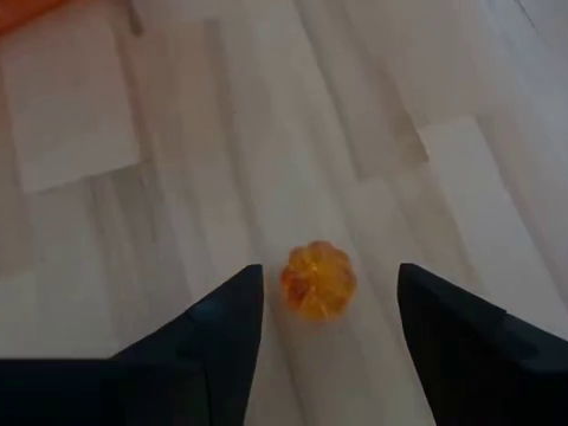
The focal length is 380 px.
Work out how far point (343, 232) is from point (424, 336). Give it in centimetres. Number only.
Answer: 4.9
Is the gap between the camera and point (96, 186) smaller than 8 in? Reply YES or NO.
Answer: YES.
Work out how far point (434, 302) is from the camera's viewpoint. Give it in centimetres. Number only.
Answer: 8.2
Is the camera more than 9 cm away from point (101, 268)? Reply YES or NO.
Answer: YES.
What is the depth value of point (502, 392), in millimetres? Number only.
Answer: 60
